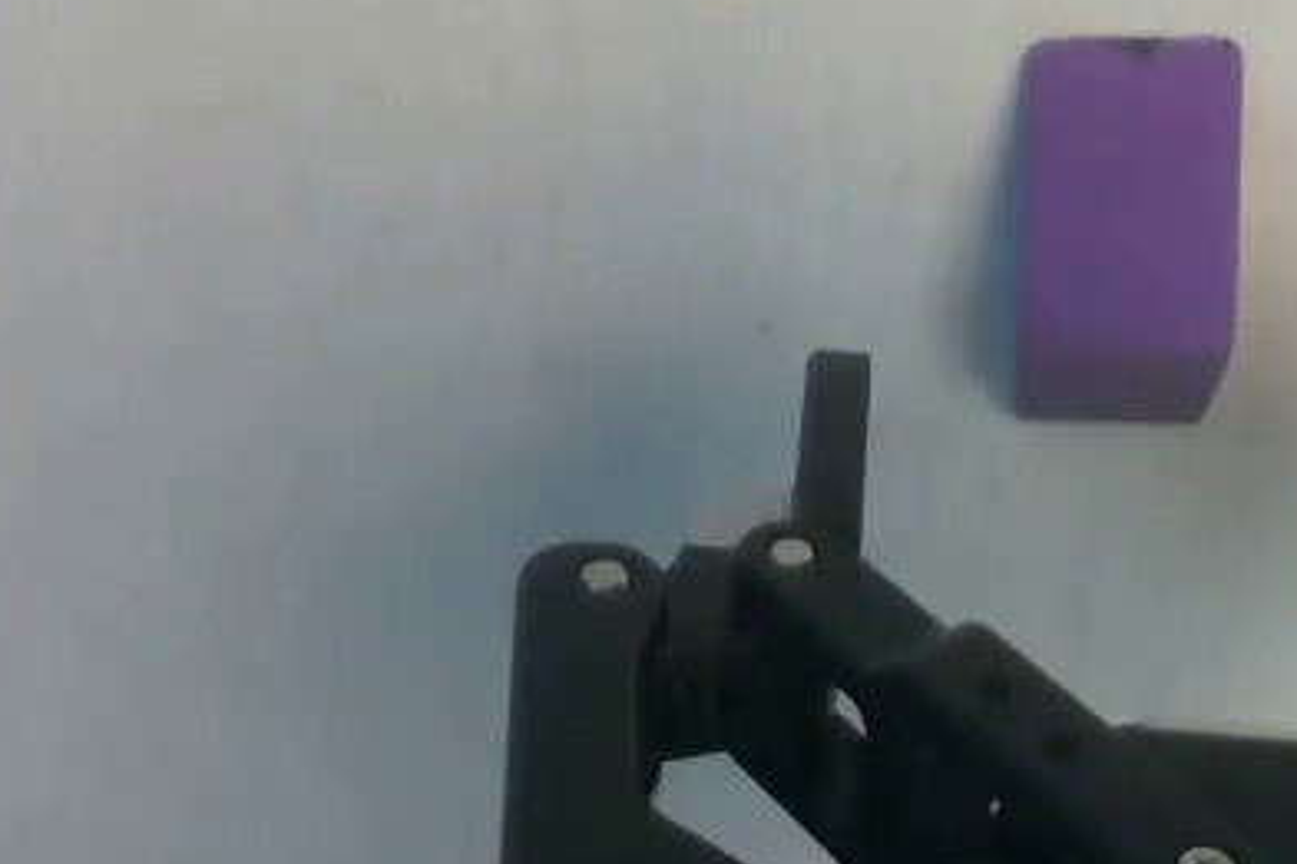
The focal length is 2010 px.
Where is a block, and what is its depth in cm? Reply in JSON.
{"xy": [1126, 220], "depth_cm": 26.6}
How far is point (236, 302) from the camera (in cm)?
29.7
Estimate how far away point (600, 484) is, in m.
0.32
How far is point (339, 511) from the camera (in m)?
0.32
